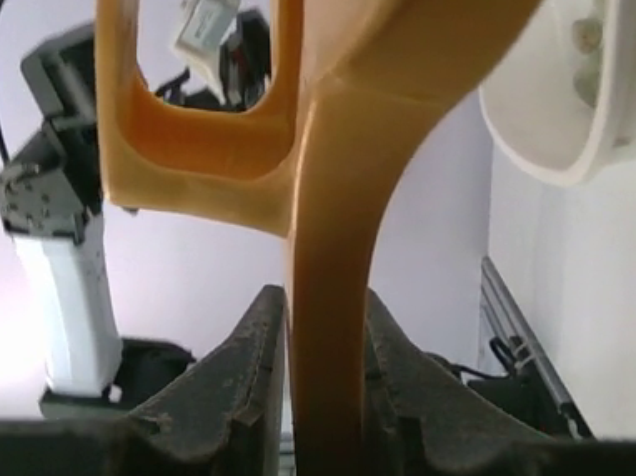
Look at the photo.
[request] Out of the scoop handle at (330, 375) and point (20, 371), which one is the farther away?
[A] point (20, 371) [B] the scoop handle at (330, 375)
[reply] A
